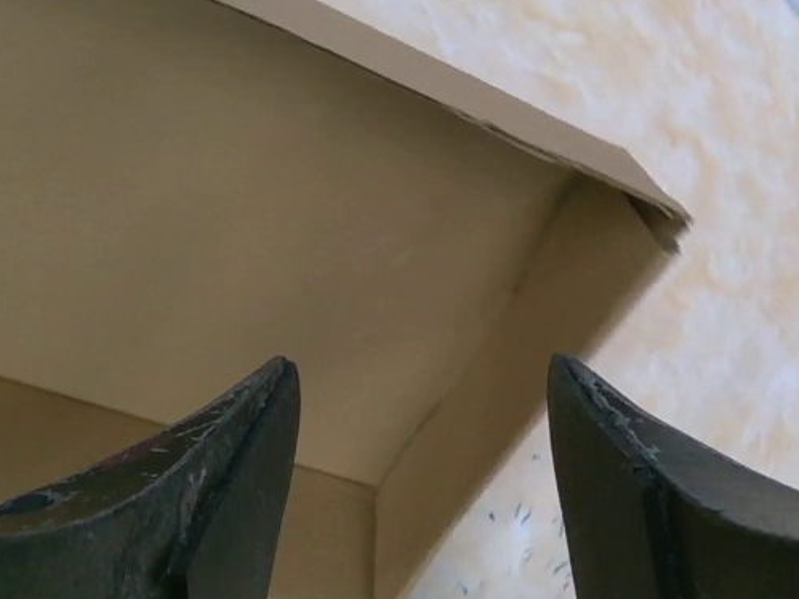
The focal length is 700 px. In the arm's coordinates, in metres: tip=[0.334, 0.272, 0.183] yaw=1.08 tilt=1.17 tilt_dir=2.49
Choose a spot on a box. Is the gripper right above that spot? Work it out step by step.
Box: pixel (128, 183)
Spot straight below the gripper: (288, 417)
Error right in the image ≈ -0.068 m
Error up in the image ≈ 0.067 m
Image right, in the arm's axes = (cos(yaw), sin(yaw)) = (cos(1.08), sin(1.08)) = (0.471, 0.882)
Image up, in the arm's axes = (-sin(yaw), cos(yaw)) = (-0.882, 0.471)
Move = error right × image right + error up × image up = -0.068 × (0.471, 0.882) + 0.067 × (-0.882, 0.471) = (-0.091, -0.028) m
New position = tip + move = (0.334, 0.272) + (-0.091, -0.028) = (0.243, 0.244) m
Distance to move = √((-0.091)² + (-0.028)²) = 0.095 m
Lined up (within 0.02 m)? 0.095 ≥ 0.02, so no
